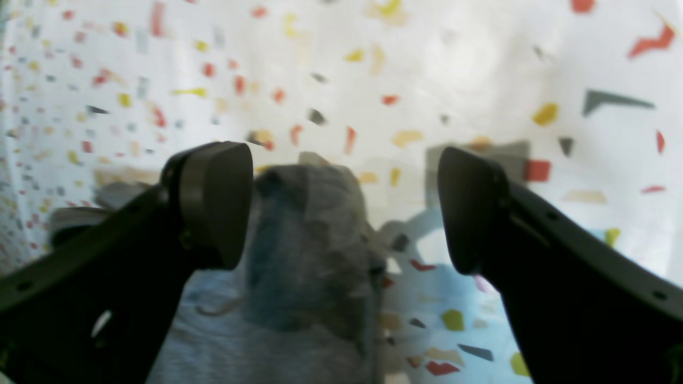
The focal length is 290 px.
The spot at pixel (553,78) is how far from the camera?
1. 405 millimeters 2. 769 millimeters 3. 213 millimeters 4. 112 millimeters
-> 4
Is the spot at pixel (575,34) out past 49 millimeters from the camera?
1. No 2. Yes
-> 2
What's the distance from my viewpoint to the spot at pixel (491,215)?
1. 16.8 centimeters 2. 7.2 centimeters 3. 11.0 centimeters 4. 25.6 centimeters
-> 2
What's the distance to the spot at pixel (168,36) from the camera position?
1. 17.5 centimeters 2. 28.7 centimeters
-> 1
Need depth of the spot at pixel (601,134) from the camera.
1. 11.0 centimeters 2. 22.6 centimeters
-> 1
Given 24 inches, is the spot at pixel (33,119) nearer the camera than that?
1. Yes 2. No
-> 1
